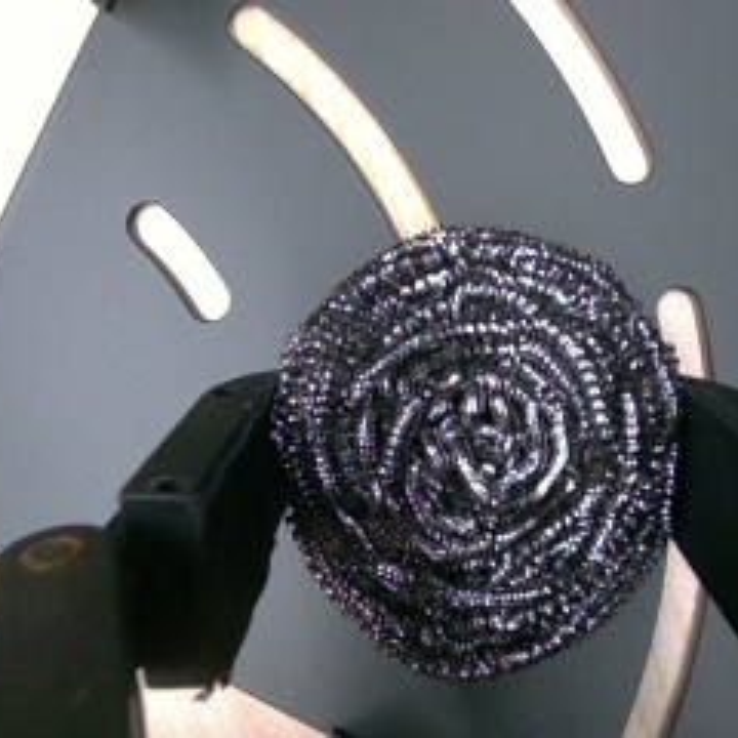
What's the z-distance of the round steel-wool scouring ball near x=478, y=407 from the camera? Somewhere near 73 mm.
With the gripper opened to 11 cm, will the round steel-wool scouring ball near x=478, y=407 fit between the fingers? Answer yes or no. yes
